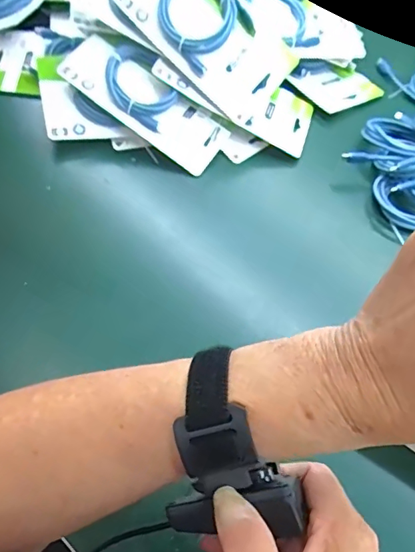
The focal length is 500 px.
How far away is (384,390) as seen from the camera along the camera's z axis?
0.673 ft

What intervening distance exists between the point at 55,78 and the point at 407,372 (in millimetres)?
517

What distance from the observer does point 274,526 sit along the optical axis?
0.757 feet

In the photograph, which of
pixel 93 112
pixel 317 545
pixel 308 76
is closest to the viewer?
pixel 317 545

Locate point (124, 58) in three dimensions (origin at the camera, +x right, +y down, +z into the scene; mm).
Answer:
(-88, -225, 570)

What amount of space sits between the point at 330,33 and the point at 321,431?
1.881 feet

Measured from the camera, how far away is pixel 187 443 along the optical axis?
0.222m

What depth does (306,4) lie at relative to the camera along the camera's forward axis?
0.656 meters

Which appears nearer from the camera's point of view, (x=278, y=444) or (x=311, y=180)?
(x=278, y=444)

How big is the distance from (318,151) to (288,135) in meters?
0.038

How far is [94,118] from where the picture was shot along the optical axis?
572 mm

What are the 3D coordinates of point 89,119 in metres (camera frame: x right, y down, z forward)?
(-0.127, -0.165, 0.571)

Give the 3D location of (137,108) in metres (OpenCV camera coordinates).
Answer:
(-0.073, -0.170, 0.555)

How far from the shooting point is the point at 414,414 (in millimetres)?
200

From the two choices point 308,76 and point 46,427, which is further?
point 308,76

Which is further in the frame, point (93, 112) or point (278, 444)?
point (93, 112)

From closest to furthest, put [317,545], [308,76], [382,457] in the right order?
[317,545] < [382,457] < [308,76]

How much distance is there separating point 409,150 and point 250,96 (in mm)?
183

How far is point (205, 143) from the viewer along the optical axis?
572mm

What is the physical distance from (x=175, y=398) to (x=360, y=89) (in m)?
0.560

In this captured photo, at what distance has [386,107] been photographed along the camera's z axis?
652mm

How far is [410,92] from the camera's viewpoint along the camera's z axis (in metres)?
0.685
